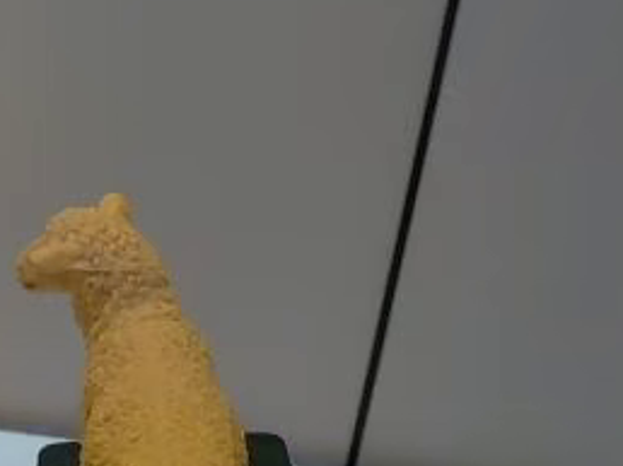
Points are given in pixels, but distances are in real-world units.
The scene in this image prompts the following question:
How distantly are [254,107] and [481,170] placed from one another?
0.255 ft

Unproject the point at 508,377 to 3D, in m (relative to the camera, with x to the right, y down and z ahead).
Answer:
(0.071, 0.054, 0.365)

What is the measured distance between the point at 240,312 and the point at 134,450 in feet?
0.65

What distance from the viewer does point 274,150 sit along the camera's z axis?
32.5 cm

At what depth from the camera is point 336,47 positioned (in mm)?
310

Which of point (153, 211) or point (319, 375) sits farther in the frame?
point (319, 375)

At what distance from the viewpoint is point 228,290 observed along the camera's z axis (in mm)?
348

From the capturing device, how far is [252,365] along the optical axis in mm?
362

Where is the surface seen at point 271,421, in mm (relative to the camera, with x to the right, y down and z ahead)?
(-16, 74, 374)

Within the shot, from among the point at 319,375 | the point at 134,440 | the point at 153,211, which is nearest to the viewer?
the point at 134,440

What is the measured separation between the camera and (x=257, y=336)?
35.7 cm

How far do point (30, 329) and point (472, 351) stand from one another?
0.17 meters

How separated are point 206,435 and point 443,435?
0.23 meters

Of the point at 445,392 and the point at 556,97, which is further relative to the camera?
the point at 445,392

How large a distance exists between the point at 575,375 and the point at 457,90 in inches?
4.68

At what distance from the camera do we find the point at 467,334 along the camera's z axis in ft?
1.17

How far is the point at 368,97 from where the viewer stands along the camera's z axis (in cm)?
31.7

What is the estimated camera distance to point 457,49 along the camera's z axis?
312 mm

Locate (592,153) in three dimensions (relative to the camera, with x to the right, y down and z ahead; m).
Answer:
(0.089, -0.025, 0.328)

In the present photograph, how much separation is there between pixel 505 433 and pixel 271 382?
0.297 ft

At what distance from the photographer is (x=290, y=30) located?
30.7 centimetres

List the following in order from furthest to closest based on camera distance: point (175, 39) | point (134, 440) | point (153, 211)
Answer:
point (153, 211) > point (175, 39) > point (134, 440)
